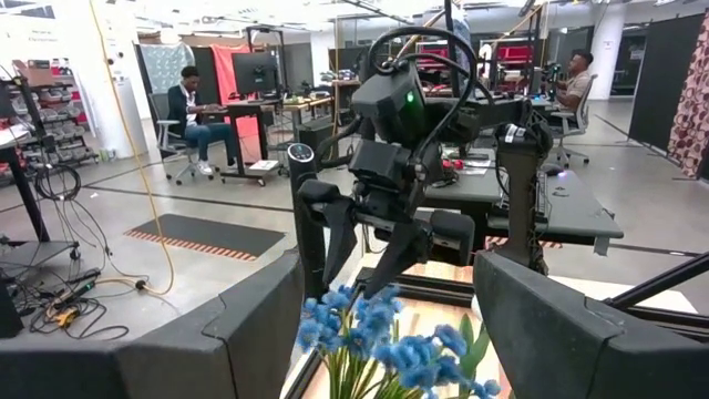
est. distance the surface at column 664, row 133 to the surface at column 517, row 308 - 5.7m
the surface at column 75, row 124 camera depth - 5.1m
depth reading for the surface at column 146, row 237 - 3.1m
the surface at column 664, row 133 z-depth - 4.3m
the surface at column 481, row 206 camera range - 1.0m
camera depth of the surface at column 88, row 36 - 4.7m
